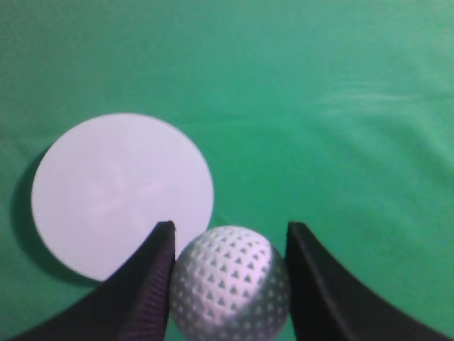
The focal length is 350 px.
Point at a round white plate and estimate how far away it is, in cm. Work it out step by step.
Pixel: (123, 173)
Endpoints: (34, 220), (206, 164)
Size in pixels = sqrt((206 - 34)^2 + (220 - 164)^2) = 181 px
True size ≈ 11.6 cm
Depth = focal length * true size / size in pixels = 350 * 11.6 / 181 = 22.4 cm
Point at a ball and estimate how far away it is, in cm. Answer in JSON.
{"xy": [230, 284], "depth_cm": 9.7}
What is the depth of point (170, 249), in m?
0.100
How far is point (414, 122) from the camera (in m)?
0.267
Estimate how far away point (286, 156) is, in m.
0.257
